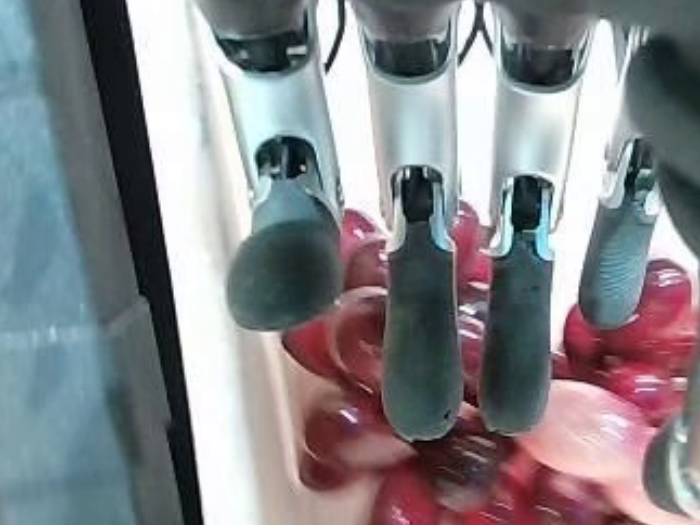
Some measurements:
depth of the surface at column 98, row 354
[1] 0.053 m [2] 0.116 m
[2] 0.116 m
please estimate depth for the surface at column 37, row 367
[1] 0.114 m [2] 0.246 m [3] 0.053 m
[1] 0.114 m
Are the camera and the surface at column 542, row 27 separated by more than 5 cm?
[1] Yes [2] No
[1] Yes
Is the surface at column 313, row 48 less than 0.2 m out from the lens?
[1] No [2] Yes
[2] Yes
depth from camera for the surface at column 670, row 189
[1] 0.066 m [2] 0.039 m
[1] 0.066 m
